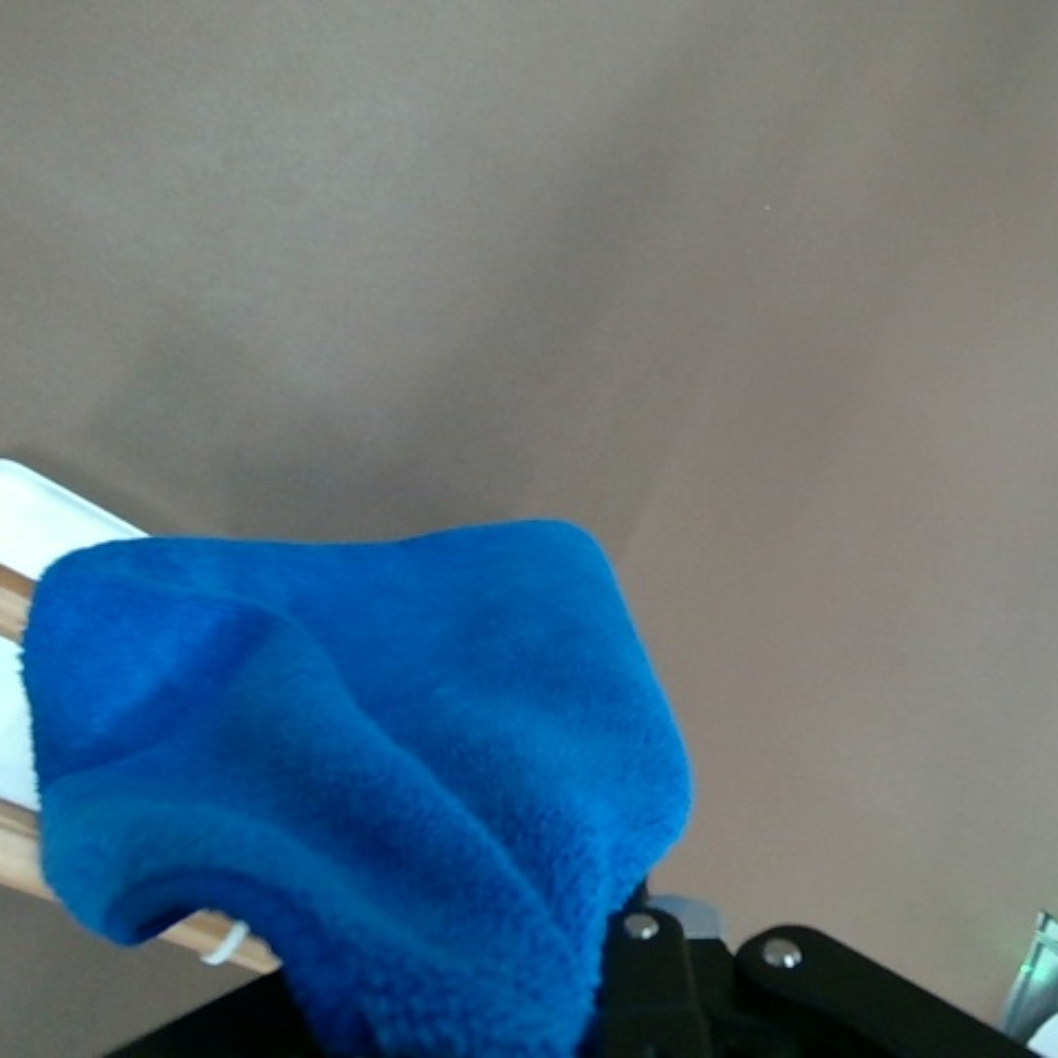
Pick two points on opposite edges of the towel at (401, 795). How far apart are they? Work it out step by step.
True size ≈ 11.5 cm
Endpoints: (40, 812), (691, 782)
Size in the image = √((691 - 40)² + (812 - 782)²) = 652 px
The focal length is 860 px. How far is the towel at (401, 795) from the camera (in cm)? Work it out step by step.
Distance = focal length × true size / size in the image = 860 × 11.5 / 652 = 15.2 cm
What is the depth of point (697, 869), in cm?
43.1
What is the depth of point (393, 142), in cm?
35.8
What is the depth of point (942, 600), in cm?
52.1
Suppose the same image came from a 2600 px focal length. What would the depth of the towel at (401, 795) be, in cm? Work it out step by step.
Distance = focal length × true size / size in the image = 2600 × 11.5 / 652 = 45.9 cm
